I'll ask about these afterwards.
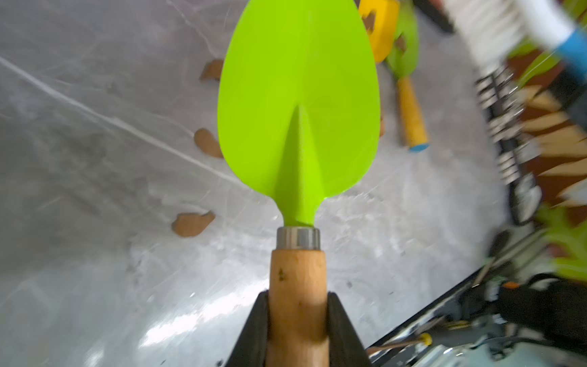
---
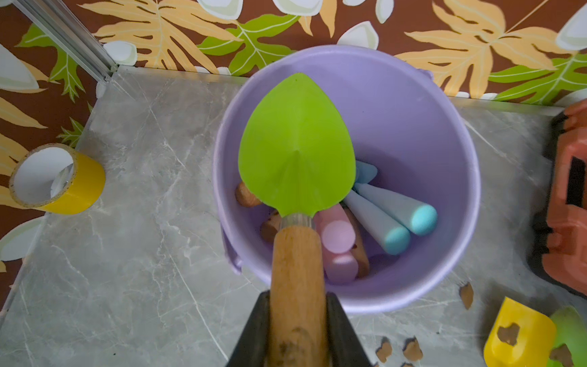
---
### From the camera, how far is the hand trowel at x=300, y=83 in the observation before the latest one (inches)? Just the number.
3.8

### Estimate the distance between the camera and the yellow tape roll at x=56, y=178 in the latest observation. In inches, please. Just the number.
13.5

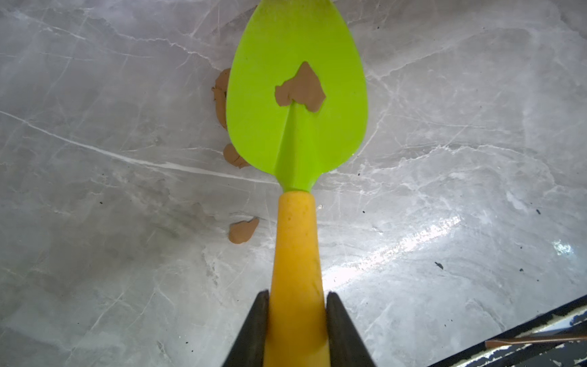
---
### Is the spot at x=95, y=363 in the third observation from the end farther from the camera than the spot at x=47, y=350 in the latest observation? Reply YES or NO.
NO

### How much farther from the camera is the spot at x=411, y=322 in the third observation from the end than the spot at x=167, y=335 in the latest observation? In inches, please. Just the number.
3.4

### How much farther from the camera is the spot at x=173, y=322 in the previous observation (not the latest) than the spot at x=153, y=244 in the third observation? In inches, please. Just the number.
3.2

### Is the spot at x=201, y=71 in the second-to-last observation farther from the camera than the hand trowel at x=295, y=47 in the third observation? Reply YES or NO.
YES

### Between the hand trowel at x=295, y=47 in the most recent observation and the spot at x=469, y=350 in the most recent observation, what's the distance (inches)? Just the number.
11.1

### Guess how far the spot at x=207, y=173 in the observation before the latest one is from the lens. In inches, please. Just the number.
14.4

